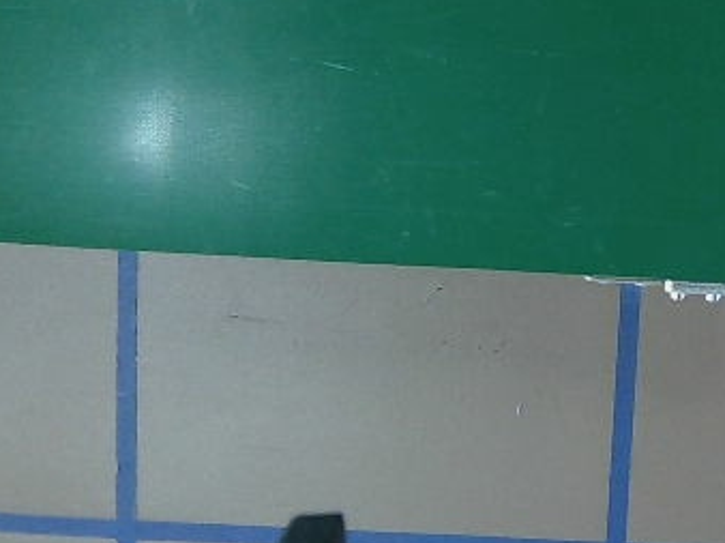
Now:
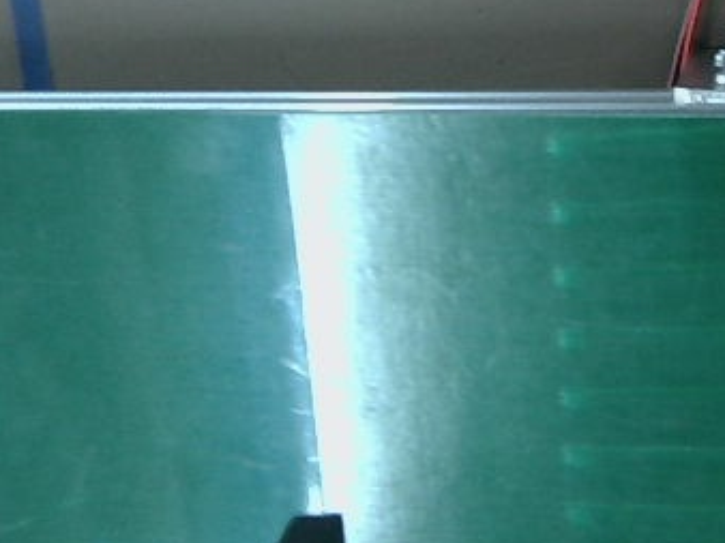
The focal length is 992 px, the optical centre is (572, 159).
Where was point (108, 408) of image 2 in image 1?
[198, 82]
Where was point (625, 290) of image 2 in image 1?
[527, 8]
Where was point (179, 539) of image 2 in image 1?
[234, 172]
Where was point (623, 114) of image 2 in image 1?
out of view
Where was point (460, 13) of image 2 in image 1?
out of view
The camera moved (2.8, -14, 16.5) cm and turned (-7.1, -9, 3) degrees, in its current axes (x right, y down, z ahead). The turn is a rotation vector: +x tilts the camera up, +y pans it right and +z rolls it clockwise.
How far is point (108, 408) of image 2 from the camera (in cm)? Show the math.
In image 1: (198, 82)
Lens distortion: small
Corrected for the turn = (198, 82) rotated by (7.1, 9, -3) degrees = (357, -22)
Shift in y = -22 − 408 = -430 px
Pixels from centre = -22 − 159 = -181 px
Depth = (focal length × move down − pixels from centre × move ahead) / shift = (992 × (-14) − (-181) × 16.5) / (-430) = (-13888 − (-2986.5)) / (-430) = -10901.5 / (-430) = 25.4 cm
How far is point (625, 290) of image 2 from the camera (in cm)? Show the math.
In image 1: (527, 8)
Lens distortion: small
Corrected for the turn = (527, 8) rotated by (7.1, 9, -3) degrees = (673, -124)
Shift in y = -124 − 290 = -414 px
Pixels from centre = -124 − 159 = -283 px
Depth = (focal length × move down − pixels from centre × move ahead) / shift = (992 × (-14) − (-283) × 16.5) / (-414) = (-13888 − (-4669.5)) / (-414) = -9218.5 / (-414) = 22.3 cm
